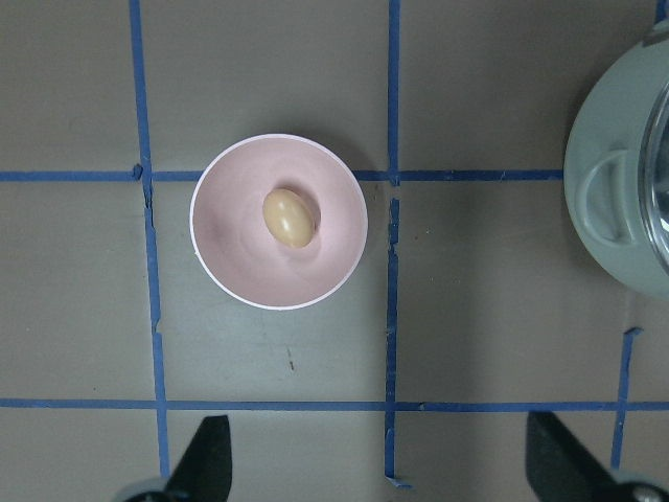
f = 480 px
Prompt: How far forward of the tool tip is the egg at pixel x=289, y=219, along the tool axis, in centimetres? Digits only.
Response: 27.9

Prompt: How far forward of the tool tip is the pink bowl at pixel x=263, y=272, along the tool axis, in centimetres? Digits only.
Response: 30.4

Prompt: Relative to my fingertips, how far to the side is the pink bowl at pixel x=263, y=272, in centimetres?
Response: 8.3 to the left

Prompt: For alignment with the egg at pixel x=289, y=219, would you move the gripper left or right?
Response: left

